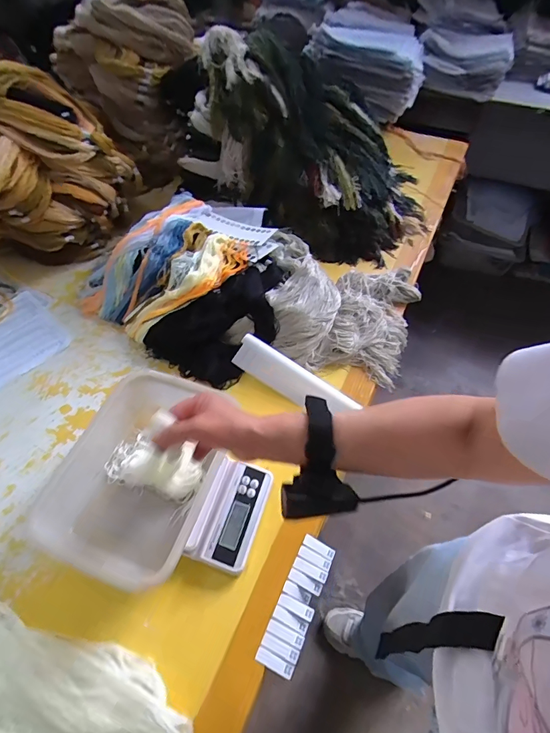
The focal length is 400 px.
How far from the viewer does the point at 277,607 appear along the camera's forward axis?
553 mm

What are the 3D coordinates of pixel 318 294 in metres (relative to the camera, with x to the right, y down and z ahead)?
(0.087, -0.145, 0.811)

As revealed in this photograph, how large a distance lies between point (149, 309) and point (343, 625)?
36.83 inches

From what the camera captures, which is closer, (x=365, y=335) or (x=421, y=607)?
(x=421, y=607)

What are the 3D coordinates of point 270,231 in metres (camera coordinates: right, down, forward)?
(-0.010, -0.294, 0.879)

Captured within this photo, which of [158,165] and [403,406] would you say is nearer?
[403,406]

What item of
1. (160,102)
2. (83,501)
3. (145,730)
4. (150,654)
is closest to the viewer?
(145,730)

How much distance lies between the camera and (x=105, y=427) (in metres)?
0.62

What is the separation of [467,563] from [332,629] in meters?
0.82

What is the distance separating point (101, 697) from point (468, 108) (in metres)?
2.27

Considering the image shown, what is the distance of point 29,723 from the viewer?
0.47 metres

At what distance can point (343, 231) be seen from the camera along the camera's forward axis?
0.97m

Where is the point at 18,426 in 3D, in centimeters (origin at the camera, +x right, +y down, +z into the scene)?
(-44.3, 10.3, 69.3)

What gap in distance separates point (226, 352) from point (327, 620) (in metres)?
0.80

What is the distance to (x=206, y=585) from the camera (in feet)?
1.88

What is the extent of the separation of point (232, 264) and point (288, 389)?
11.59 inches

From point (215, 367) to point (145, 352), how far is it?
14.7cm

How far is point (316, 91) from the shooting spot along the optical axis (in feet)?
3.47

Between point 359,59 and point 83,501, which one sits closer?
point 83,501

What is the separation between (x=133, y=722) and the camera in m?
0.46

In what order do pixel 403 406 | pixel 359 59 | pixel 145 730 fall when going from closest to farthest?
pixel 403 406 → pixel 145 730 → pixel 359 59

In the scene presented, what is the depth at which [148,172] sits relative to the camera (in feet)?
4.10

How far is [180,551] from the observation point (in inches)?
20.80
